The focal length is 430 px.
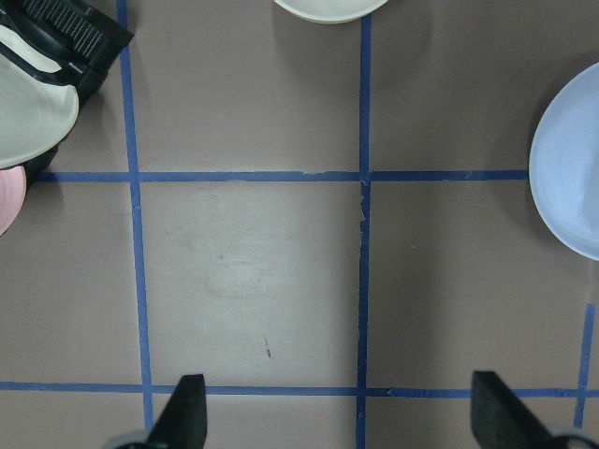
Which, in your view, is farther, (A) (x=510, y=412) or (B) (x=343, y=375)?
(B) (x=343, y=375)

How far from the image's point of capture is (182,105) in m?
0.44

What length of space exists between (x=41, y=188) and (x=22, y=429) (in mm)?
289

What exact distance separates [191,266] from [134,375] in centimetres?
14.7

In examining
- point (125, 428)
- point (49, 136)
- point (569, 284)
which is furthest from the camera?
point (125, 428)

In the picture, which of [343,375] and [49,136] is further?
[343,375]

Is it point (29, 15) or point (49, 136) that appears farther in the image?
point (29, 15)

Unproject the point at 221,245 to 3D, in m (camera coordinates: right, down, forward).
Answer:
(-0.086, 0.021, 0.464)

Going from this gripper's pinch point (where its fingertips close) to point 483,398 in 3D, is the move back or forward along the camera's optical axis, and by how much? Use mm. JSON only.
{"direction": "back", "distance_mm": 25}

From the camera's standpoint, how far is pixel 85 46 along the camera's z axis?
419 mm

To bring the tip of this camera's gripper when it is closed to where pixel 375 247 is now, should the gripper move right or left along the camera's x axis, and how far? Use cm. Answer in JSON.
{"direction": "right", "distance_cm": 6.6}

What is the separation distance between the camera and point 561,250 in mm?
453

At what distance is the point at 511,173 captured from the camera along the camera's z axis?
0.44 meters

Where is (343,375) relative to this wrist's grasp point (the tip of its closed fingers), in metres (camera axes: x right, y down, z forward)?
(0.034, 0.109, 0.323)

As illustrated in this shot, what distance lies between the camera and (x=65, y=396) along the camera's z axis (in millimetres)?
499

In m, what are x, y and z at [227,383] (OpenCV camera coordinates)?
(-0.084, 0.178, 0.490)

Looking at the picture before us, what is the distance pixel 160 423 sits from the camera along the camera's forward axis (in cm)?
11.6

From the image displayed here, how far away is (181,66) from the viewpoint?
0.44 metres

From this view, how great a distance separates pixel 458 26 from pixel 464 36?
0.038 ft

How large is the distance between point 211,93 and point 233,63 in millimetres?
37

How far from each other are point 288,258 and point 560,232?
0.897 feet

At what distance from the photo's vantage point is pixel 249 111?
441 millimetres

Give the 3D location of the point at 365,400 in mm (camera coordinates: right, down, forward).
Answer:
(71, 196, 488)

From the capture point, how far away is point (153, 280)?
0.47m

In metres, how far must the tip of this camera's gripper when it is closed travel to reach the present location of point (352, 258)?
0.30

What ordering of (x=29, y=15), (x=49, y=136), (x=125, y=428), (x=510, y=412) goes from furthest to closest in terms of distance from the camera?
(x=125, y=428), (x=29, y=15), (x=49, y=136), (x=510, y=412)

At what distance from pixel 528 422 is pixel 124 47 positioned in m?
0.46
